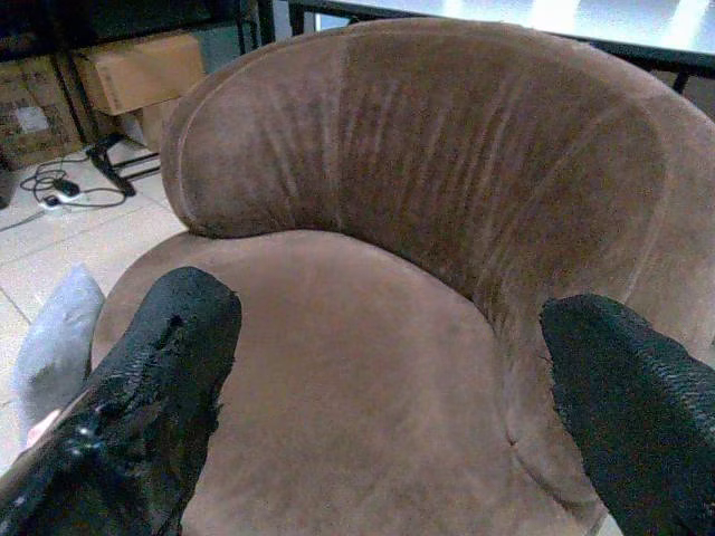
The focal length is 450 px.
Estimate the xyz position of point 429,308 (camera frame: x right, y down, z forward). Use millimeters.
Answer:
(109, 64, 683)

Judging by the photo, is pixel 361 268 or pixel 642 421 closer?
pixel 642 421

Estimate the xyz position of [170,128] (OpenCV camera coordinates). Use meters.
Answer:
(-0.319, -0.235, 0.770)

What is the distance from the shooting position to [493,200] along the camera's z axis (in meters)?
0.63

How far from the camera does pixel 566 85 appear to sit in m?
0.58

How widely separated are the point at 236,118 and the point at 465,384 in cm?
55.6

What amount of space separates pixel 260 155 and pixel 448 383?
1.610 feet

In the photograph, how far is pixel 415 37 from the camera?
0.72 meters

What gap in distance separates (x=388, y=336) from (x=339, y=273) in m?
0.16

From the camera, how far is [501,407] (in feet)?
1.83

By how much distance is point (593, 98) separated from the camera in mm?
551

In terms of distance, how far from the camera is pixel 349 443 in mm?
491

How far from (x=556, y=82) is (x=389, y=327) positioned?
1.298 ft

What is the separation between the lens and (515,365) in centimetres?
52.7

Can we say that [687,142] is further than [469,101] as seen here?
No

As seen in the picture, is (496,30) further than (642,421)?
Yes

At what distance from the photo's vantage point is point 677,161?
1.492 ft

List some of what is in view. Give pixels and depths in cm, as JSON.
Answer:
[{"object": "seat", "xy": [359, 379], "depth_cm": 55.6}]
